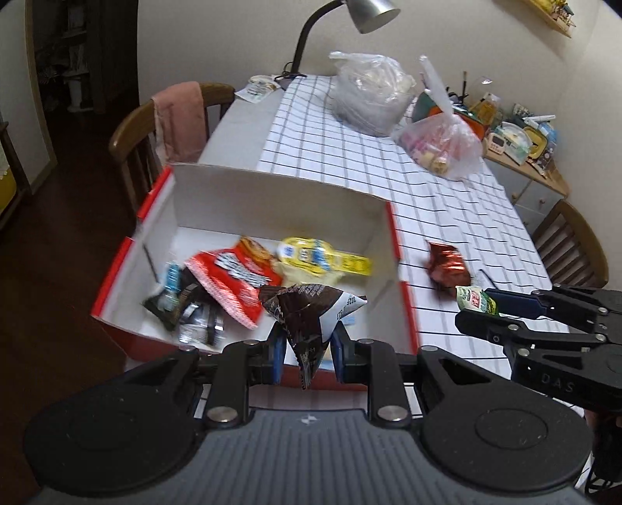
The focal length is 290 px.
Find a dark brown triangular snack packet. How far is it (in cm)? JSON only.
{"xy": [307, 311], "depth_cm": 12.1}
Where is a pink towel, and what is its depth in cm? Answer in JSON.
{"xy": [179, 117], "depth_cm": 64.7}
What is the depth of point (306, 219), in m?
0.375
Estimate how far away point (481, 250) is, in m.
0.506
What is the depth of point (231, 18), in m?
0.715
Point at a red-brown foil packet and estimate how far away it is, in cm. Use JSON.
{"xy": [447, 266], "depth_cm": 38.8}
